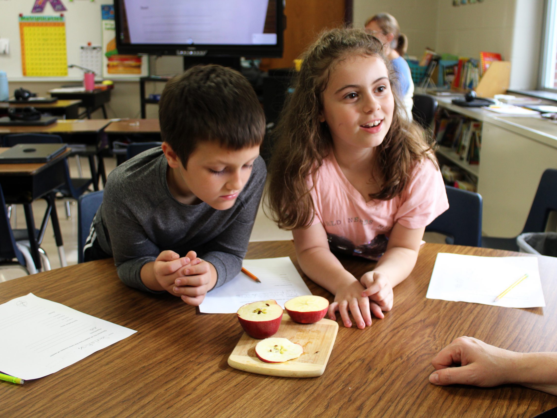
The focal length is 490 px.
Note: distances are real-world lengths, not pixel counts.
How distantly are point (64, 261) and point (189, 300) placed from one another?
180 cm

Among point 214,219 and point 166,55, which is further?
point 166,55

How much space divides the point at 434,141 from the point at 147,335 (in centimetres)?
92

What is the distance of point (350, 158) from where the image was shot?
1.26 meters

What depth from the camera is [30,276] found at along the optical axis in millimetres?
1070

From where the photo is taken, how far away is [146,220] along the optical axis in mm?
1023

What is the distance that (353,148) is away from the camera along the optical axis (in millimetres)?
1239

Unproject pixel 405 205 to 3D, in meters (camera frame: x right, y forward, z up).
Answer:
(0.31, 1.20, 0.01)

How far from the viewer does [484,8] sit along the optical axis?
3.90m

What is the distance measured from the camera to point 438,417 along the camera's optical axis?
642 millimetres

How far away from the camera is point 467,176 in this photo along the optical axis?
3.50 m

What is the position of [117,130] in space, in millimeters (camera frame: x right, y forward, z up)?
(-997, 3015, 486)

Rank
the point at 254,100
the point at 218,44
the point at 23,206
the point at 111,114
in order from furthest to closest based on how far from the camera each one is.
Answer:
the point at 111,114 > the point at 218,44 > the point at 23,206 > the point at 254,100

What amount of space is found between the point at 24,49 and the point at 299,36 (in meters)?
2.95

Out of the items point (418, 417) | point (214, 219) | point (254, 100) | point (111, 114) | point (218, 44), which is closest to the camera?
point (418, 417)

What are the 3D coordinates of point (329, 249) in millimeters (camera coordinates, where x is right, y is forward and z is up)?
(129, 1229, -102)

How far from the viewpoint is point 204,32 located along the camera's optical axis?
13.6ft

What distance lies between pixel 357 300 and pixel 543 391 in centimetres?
33

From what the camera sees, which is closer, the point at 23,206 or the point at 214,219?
the point at 214,219

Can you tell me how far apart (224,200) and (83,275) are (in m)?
0.40

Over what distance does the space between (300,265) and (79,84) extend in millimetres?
4943

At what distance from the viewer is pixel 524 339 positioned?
0.82 meters

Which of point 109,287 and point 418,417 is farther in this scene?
point 109,287
